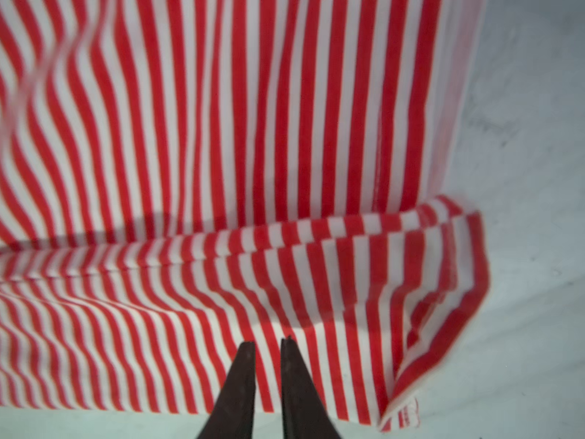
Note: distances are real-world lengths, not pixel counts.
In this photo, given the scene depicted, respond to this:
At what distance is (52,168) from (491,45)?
17.1cm

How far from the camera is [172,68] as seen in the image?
8.4cm

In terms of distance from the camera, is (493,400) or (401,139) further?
(493,400)

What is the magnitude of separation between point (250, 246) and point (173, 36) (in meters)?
0.076

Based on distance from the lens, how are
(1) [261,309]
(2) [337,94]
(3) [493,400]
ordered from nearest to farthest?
1. (2) [337,94]
2. (1) [261,309]
3. (3) [493,400]

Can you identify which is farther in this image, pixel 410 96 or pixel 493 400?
pixel 493 400

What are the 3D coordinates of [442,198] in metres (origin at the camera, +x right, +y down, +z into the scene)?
(0.059, -0.008, 0.106)

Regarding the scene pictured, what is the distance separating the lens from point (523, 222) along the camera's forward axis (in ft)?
0.367

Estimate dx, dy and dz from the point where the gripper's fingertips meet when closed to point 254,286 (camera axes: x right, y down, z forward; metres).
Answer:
(-0.007, -0.022, 0.010)

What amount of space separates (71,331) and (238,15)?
0.504 feet

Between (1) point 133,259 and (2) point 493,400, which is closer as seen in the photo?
(1) point 133,259

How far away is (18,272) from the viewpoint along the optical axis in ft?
0.312

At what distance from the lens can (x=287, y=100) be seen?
3.57 inches

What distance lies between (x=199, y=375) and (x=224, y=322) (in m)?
0.036

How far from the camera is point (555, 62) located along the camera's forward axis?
9.5 centimetres

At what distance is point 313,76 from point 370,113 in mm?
25

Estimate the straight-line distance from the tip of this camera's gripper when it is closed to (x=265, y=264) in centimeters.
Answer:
3.2

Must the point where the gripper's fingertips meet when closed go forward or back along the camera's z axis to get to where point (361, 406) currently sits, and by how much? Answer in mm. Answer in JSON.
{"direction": "forward", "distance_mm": 39}

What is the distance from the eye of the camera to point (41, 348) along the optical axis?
11.6cm

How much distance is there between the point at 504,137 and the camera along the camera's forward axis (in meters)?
0.101

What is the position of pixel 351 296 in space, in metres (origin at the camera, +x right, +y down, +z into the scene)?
(0.025, 0.031, 0.112)

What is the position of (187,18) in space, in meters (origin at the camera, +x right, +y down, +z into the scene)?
(-0.036, -0.064, 0.079)

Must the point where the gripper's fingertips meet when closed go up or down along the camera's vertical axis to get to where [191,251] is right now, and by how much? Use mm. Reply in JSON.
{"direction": "up", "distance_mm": 36}

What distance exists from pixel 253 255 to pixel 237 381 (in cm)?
4.3

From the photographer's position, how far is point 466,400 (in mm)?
139

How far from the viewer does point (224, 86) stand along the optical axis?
8.7 cm

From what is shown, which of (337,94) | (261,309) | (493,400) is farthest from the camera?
(493,400)
